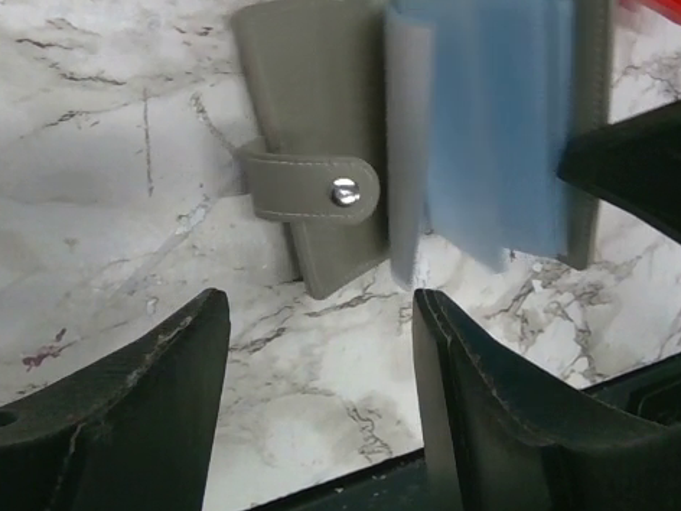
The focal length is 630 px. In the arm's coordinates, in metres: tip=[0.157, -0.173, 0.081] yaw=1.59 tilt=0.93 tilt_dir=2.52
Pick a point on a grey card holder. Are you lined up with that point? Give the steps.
Grey card holder: at (310, 36)
Where the gripper would land if lowered vertically: (189, 249)
Offset right in the image ≈ 0.043 m
Offset up in the image ≈ 0.069 m
Image right, in the arm's axes = (cos(yaw), sin(yaw)) = (cos(1.59), sin(1.59)) = (-0.019, 1.000)
Image up, in the arm's axes = (-sin(yaw), cos(yaw)) = (-1.000, -0.019)
Move = offset right × image right + offset up × image up = 0.043 × (-0.019, 1.000) + 0.069 × (-1.000, -0.019) = (-0.070, 0.042) m
Target = tip + move = (0.157, -0.173) + (-0.070, 0.042) = (0.087, -0.131) m
Length of the move = √((-0.070)² + 0.042²) = 0.082 m
Lined up (within 0.02 m)? 0.082 ≥ 0.02, so no
